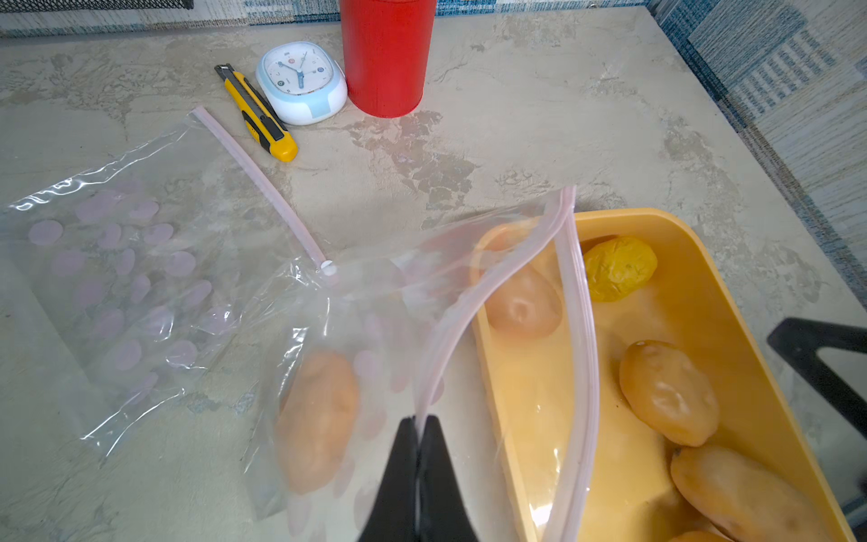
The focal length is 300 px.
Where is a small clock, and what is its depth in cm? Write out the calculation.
Position in the image: (299, 76)
Endpoints: (283, 45), (322, 119)
Span in the image = sqrt((322 - 283)**2 + (119 - 45)**2) = 84 px
Real span ~ 10.5 cm
Distance from the camera = focal length * real span / span in the image = 300 * 10.5 / 84 = 37.5 cm
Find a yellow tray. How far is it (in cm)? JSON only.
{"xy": [682, 309], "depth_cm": 32.5}
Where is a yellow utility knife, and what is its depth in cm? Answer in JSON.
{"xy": [266, 128], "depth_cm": 35.5}
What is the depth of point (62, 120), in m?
0.346
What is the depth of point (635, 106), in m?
0.479
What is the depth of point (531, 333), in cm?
28.5
